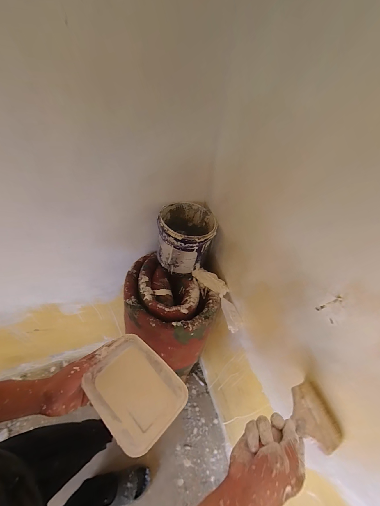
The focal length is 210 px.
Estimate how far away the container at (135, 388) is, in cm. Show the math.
Opposite edges: (94, 351), (169, 425)
Real span ~ 18.5 cm
Apparent span = sqrt((169 - 94)**2 + (425 - 351)**2) = 105 px
Depth = focal length * real span / apparent span = 210 * 18.5 / 105 = 37.0 cm
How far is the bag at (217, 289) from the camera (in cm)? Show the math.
Opposite edges: (196, 266), (239, 330)
Real span ~ 25.3 cm
Apparent span = sqrt((239 - 196)**2 + (330 - 266)**2) = 77 px
Depth = focal length * real span / apparent span = 210 * 25.3 / 77 = 69.0 cm
